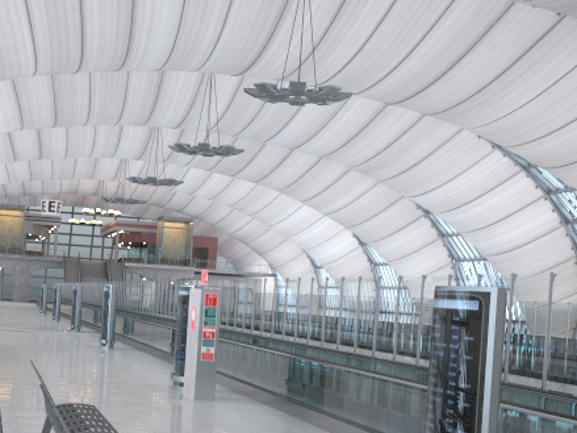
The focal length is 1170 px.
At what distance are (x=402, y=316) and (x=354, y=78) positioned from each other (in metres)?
35.5

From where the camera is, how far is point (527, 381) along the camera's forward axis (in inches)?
542

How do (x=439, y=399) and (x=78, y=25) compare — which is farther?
(x=78, y=25)

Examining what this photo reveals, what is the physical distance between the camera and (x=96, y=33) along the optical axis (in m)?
47.0

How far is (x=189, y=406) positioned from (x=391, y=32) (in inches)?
1296

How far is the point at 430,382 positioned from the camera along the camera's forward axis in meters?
9.21

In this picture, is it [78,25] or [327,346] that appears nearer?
[327,346]

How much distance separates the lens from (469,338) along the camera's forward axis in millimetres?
8698

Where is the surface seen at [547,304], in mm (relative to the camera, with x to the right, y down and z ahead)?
(2901, 1006, 13491)

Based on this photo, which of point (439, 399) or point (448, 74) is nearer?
point (439, 399)

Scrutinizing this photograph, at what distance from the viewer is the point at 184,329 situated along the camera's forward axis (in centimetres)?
2057

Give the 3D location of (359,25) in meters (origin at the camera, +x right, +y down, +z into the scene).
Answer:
(2.78, -7.61, 48.10)

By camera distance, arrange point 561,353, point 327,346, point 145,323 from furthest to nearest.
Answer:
point 145,323
point 327,346
point 561,353

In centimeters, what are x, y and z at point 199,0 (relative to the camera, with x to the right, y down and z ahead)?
(-352, -837, 4602)

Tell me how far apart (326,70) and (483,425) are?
4411 centimetres

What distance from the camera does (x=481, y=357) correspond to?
859 centimetres

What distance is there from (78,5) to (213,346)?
28835mm

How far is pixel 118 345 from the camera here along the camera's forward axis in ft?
119

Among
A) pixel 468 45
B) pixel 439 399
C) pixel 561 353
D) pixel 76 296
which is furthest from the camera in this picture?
pixel 468 45

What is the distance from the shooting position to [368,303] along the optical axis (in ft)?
63.9

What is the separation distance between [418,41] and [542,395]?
3735 centimetres

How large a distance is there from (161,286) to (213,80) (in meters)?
24.6

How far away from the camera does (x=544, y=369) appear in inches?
525
